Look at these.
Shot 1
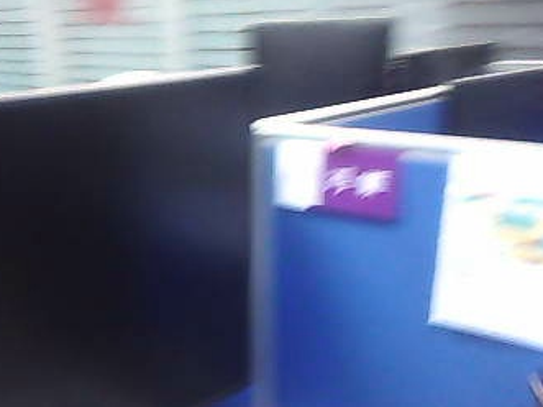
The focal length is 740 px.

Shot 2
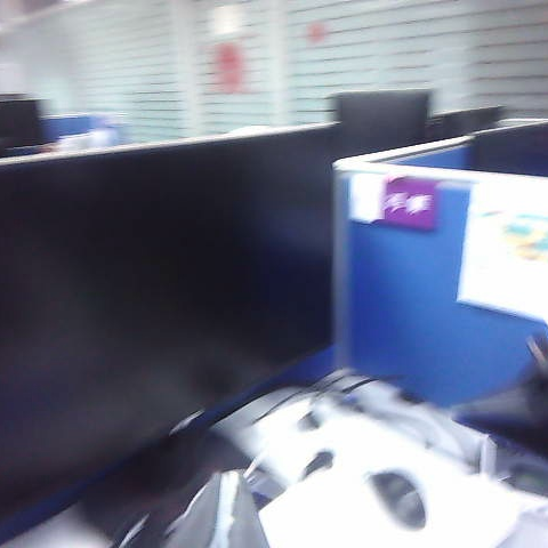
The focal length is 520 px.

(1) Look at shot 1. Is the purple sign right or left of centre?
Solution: Right
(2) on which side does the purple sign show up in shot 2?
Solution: Right
